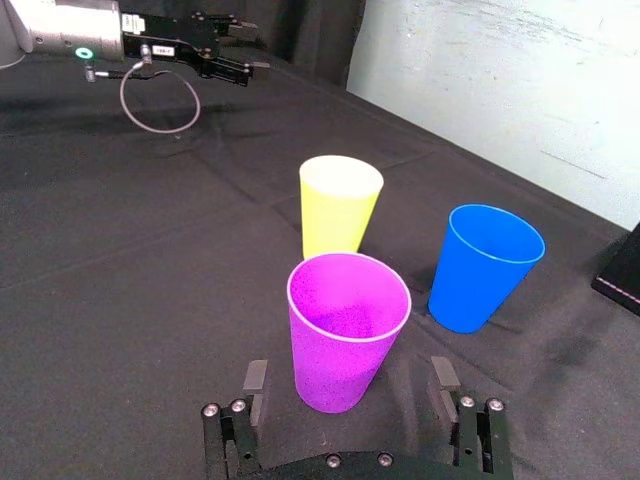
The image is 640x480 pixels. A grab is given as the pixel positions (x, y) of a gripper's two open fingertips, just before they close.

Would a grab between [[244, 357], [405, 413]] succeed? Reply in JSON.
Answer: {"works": false, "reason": "slips"}

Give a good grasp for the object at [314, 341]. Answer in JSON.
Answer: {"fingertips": [[266, 309], [417, 346]]}

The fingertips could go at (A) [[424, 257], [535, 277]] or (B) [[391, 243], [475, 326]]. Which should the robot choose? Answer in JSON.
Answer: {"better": "A", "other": "slips"}

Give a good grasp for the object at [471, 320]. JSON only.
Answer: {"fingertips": [[424, 240], [540, 291]]}

